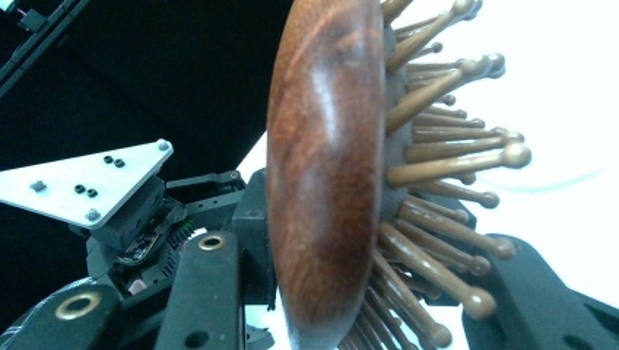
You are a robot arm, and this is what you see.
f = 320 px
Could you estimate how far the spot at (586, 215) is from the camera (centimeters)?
around 19.2 cm
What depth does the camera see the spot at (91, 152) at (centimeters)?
around 99.4 cm
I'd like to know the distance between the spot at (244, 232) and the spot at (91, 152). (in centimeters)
around 113.8 cm
